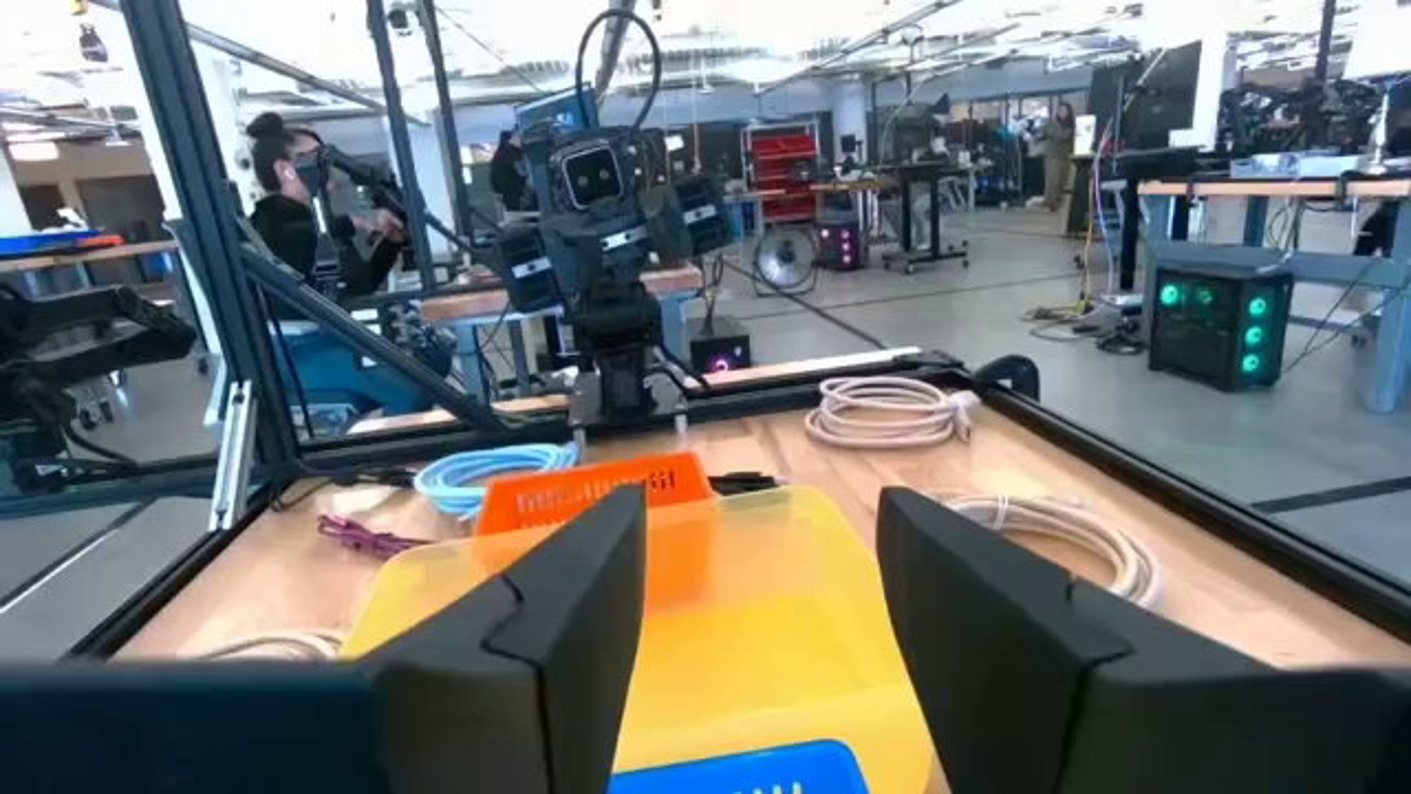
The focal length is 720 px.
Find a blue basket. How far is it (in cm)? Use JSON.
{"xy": [810, 759], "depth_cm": 24.5}
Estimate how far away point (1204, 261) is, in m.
3.17
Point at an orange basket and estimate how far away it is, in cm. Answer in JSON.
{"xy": [532, 499], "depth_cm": 53.4}
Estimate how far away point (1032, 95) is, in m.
5.20
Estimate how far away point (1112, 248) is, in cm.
445.3
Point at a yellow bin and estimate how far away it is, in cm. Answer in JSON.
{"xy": [772, 669], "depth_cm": 37.6}
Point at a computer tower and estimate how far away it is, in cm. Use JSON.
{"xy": [1222, 305], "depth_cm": 304.5}
